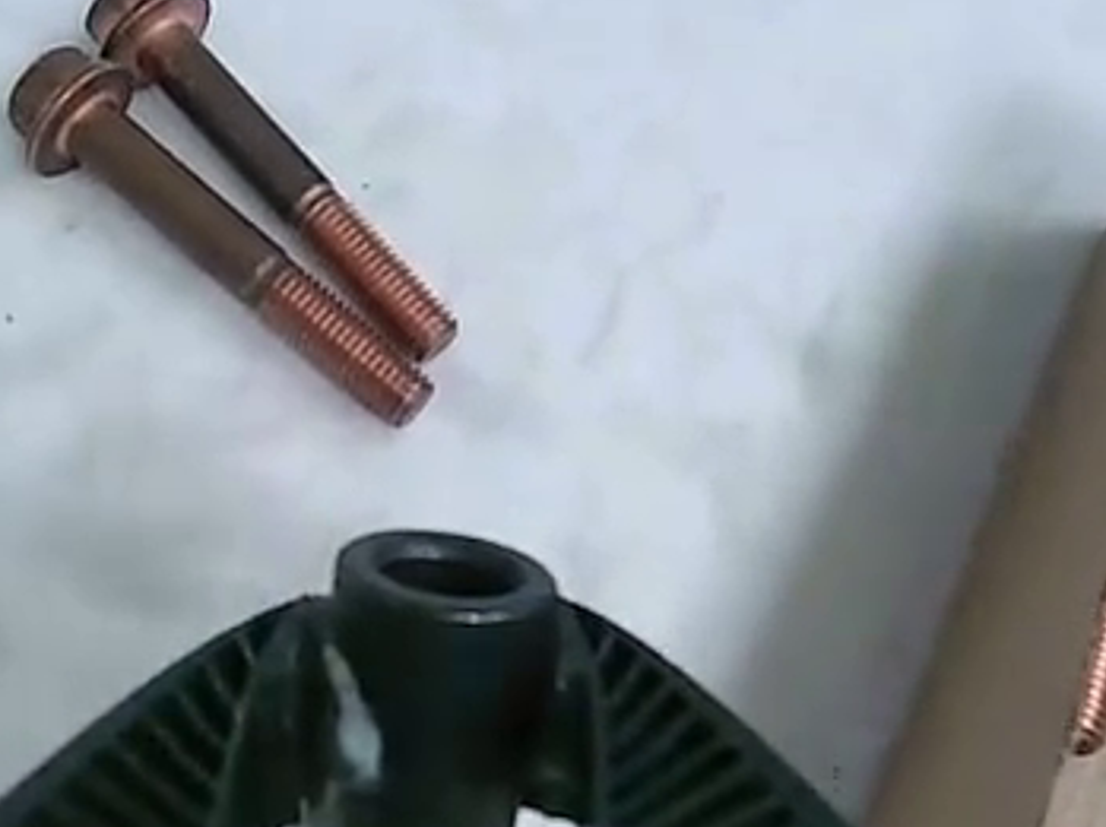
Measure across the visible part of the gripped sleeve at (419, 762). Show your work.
True size: about 1.9 cm
Edge pixels: (324, 750), (534, 778)
Apparent size = sqrt((534 - 324)^2 + (778 - 750)^2) = 212 px
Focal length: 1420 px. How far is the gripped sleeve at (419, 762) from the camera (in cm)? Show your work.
Distance = focal length * true size / apparent size = 1420 * 1.9 / 212 = 12.7 cm
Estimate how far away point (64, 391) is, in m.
0.207
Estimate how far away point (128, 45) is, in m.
0.225
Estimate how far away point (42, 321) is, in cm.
21.2
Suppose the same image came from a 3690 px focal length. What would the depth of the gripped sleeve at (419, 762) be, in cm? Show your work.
Distance = focal length * true size / apparent size = 3690 * 1.9 / 212 = 33.1 cm
